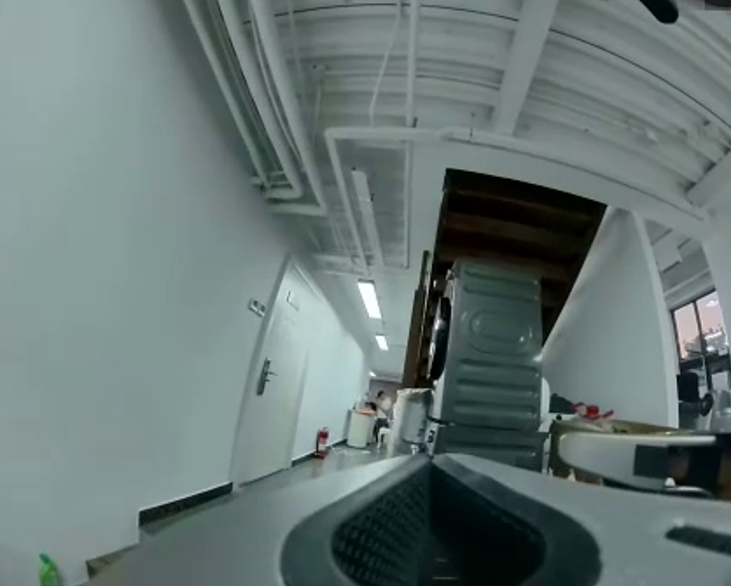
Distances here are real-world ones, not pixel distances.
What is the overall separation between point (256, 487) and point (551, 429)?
236.5 cm

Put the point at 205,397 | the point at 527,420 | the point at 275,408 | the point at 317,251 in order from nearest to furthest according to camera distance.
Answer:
the point at 527,420
the point at 205,397
the point at 275,408
the point at 317,251

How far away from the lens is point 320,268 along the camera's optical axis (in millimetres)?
3180

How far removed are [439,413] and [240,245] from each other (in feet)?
5.605

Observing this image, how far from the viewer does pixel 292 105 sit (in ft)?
4.373

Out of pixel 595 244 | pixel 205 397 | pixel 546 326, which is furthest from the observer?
pixel 546 326

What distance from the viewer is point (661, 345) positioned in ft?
2.882

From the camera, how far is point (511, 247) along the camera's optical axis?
6.425 feet

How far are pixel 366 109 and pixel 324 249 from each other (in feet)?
5.325

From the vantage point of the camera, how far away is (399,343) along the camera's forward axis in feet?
13.454

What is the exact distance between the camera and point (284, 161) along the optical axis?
1.701 meters

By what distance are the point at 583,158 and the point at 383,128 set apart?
4.081ft

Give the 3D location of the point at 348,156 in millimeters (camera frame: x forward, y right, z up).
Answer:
(1947, -153, 1024)

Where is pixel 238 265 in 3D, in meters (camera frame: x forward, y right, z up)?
(1.887, -0.904, 0.209)

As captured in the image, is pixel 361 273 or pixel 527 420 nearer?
pixel 527 420

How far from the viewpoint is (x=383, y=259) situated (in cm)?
273.5

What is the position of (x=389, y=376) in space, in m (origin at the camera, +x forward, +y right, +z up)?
(4.154, 0.354, -1.366)

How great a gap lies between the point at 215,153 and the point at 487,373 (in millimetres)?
1948

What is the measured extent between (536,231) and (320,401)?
10.992ft

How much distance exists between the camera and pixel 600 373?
1377 mm

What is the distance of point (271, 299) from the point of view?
7.693ft

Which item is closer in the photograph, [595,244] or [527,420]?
[527,420]

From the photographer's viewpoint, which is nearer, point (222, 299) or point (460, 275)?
point (460, 275)
